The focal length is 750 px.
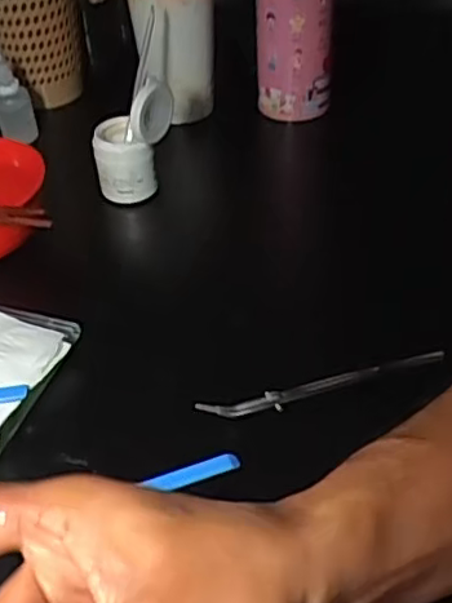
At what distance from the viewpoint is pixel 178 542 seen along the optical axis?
8.90 inches

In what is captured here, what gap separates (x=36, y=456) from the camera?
0.40 m

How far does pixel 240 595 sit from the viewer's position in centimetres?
21.8

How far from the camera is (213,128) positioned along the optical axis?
0.65 metres

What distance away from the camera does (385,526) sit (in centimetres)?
25.8

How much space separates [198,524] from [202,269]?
0.56 meters

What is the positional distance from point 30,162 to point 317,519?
365 mm

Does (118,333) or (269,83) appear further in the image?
(118,333)

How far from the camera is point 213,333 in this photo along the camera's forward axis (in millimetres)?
856

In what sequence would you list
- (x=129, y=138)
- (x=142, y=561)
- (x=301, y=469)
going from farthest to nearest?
(x=129, y=138) → (x=301, y=469) → (x=142, y=561)

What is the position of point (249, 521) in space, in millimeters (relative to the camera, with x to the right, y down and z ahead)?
(8, 70, 242)

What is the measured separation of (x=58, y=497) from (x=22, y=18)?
18.68 inches

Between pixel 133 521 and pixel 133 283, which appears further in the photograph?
pixel 133 283

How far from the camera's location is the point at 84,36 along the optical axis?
69.0 centimetres

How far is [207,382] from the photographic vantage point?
0.90 meters

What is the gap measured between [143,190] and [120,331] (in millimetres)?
319

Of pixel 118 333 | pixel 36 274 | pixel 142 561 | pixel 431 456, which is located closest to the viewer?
pixel 142 561

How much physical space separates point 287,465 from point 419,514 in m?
0.13

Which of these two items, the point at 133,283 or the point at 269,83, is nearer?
the point at 269,83

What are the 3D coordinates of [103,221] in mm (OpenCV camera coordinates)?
(-118, -77, 724)

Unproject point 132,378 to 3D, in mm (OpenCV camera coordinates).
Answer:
(-112, 92, 894)

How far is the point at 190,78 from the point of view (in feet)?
1.98

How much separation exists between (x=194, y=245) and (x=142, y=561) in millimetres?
546
